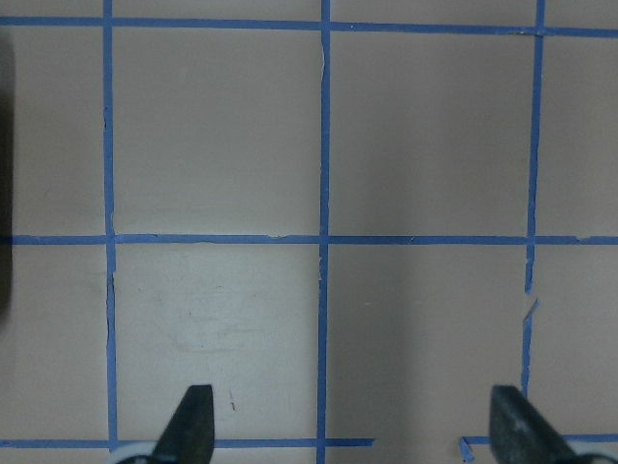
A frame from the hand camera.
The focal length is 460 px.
The point at [330, 450] lies at roughly 53.9 centimetres from the camera.
Seen from the camera, the point at [594, 33] lies at a depth of 51.8 centimetres.
The point at [102, 46] and the point at [460, 16] are 40.1 centimetres apart.
The range from the camera to the point at [547, 105] is 52.2 centimetres.
The point at [252, 46] lies at roughly 50.9 centimetres from the camera.
From the look of it, the point at [454, 102] is 51.9 centimetres from the camera.
